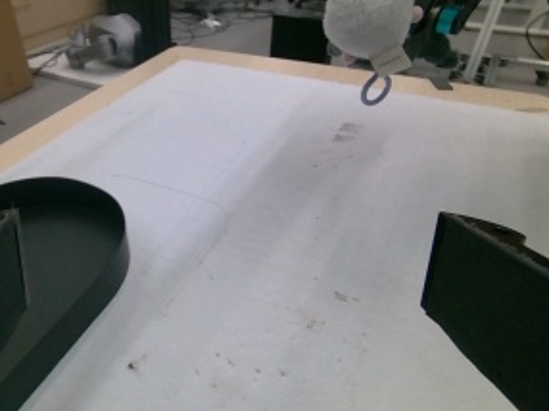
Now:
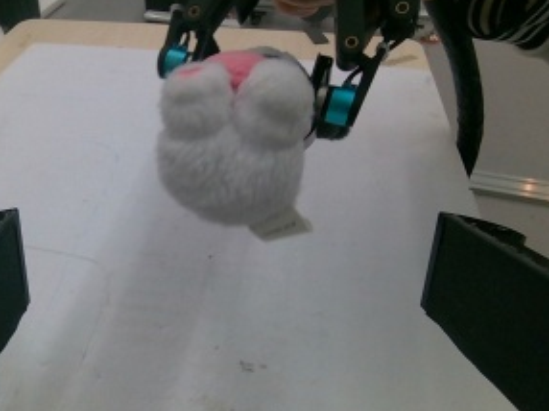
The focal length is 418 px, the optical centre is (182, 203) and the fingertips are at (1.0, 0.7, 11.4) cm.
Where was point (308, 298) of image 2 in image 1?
[405, 260]
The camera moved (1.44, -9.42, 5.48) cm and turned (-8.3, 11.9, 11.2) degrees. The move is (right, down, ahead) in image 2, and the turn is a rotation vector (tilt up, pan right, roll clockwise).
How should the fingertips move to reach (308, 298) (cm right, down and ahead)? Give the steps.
In image 1: (405, 260)
Lens distortion: small
Corrected for the turn = (405, 260) rotated by (8.3, -11.9, -11.2) degrees = (304, 165)
Shift in y = 165 − 298 = -133 px
Pixels from centre = 165 − 203 = -38 px
Depth = (focal length × move down − pixels from centre × move ahead) ÷ shift = (418 × (-9.42) − (-38) × 5.48) ÷ (-133) = (-3937.56 − (-208.24)) ÷ (-133) = -3729.32 ÷ (-133) = 28.0 cm
Right of the camera = (x − centre x) × depth ÷ focal length = (308 − 182) × 28.0 ÷ 418 = 8.4 cm
Down from the camera = (y − centre y) × depth ÷ focal length = (298 − 203) × 28.0 ÷ 418 = 6.4 cm
From the fingertips = (right, down, depth) − fingertips = (8.4, 6.4, 28.0) − (1.0, 0.7, 11.4) = (7.4, 5.7, 16.6) cm
Between the fingers? no
